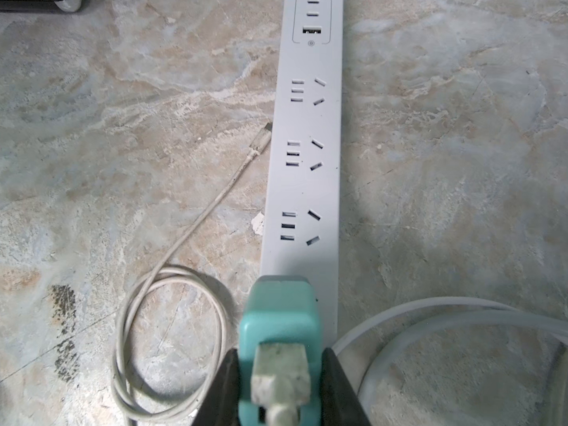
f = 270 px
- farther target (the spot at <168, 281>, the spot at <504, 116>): spot at <504, 116>
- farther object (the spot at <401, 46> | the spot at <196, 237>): spot at <401, 46>
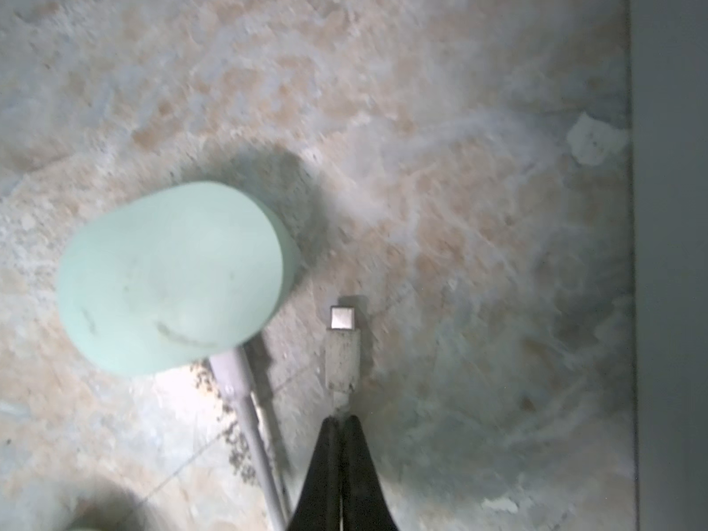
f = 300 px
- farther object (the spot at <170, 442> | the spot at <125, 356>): spot at <170, 442>
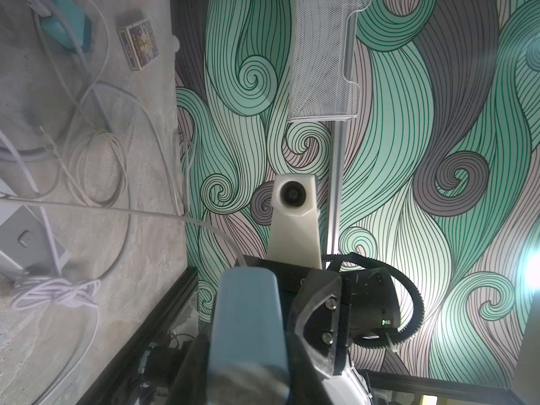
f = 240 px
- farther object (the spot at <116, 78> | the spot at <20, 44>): spot at <116, 78>
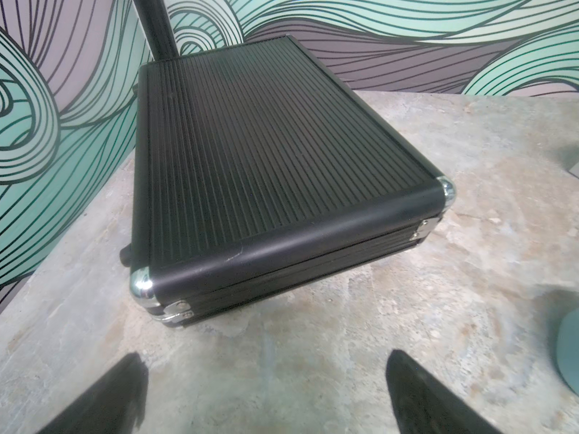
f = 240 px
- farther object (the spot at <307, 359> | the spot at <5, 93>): spot at <5, 93>
